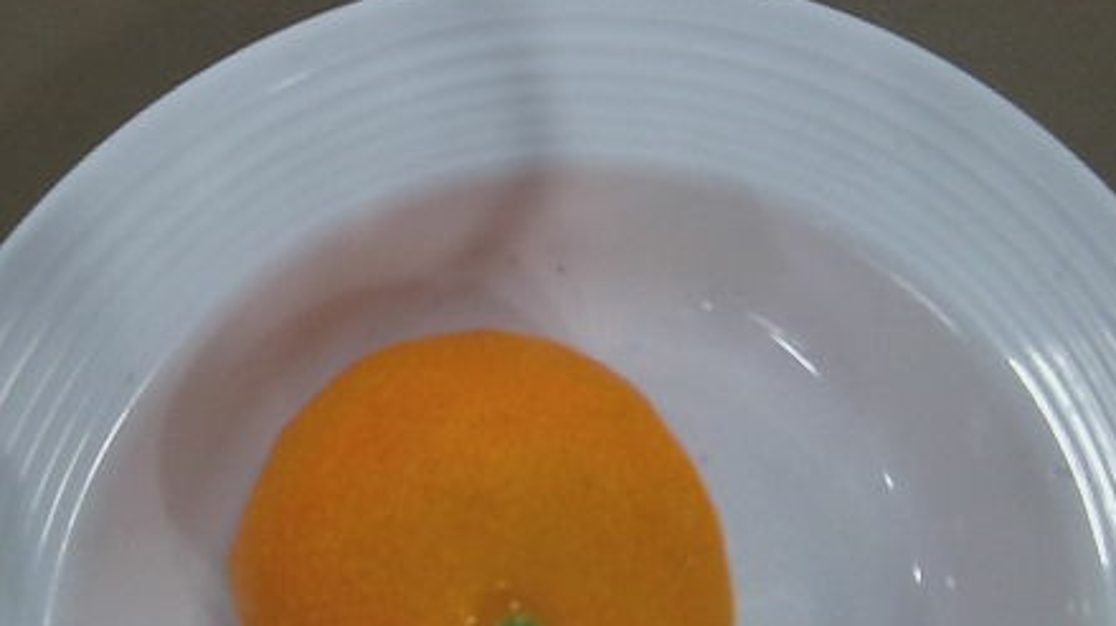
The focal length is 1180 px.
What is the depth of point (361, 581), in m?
0.156
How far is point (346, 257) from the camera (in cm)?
18.1
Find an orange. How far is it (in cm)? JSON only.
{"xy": [480, 548], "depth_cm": 15.4}
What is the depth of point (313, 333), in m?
0.187
